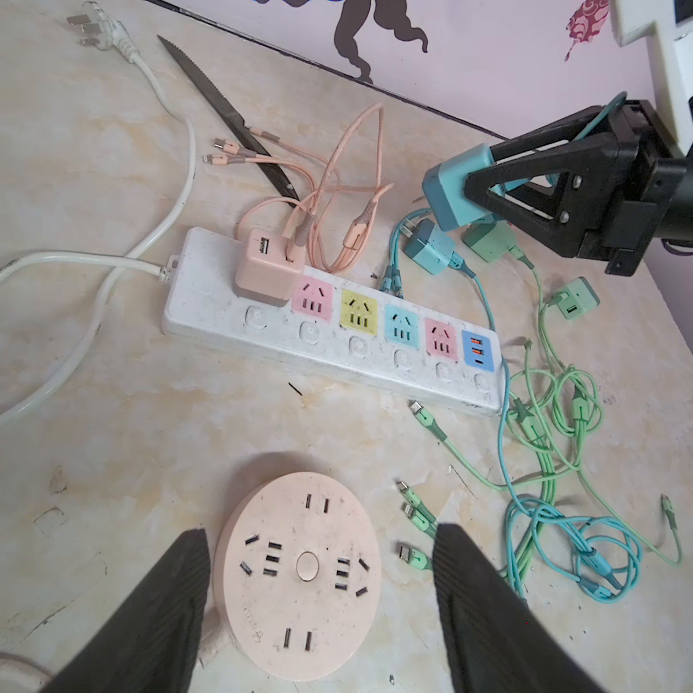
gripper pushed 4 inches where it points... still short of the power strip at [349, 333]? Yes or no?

yes

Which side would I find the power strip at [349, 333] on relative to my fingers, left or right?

right

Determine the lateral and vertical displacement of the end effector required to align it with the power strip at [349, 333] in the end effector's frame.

1.0 inches right / 2.1 inches down

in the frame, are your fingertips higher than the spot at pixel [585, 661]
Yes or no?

yes

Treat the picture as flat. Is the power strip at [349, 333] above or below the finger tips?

above

